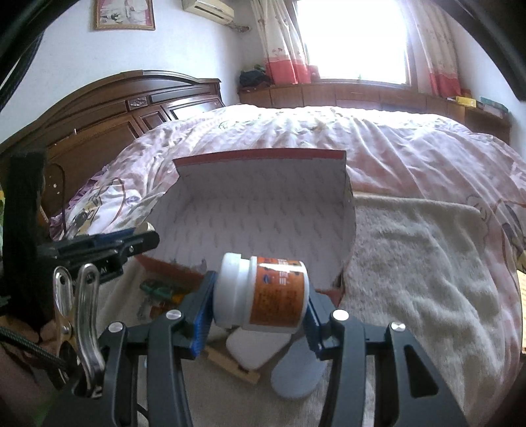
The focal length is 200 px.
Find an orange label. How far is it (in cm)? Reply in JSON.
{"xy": [280, 282], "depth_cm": 8.6}
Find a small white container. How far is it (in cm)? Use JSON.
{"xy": [258, 294], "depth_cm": 8.3}
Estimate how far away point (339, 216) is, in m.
0.256
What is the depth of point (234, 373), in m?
0.143
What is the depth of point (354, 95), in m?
1.656
